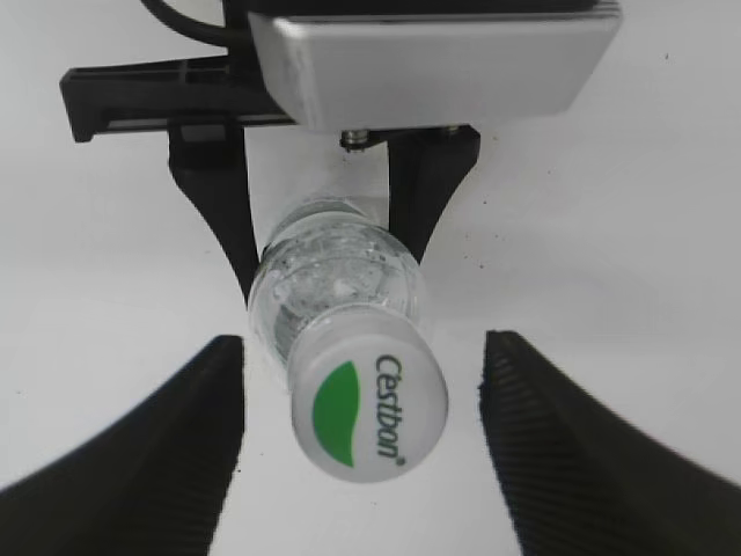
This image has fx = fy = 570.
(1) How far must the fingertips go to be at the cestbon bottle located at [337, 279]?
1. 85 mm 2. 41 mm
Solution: 2
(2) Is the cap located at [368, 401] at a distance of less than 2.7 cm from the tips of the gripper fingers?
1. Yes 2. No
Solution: 1
